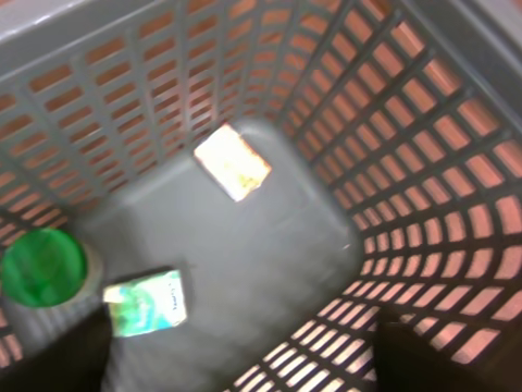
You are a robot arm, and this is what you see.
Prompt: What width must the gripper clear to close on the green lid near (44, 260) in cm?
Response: 6.7

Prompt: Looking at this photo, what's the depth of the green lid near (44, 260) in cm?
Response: 29.8

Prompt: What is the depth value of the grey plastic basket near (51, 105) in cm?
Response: 22.0

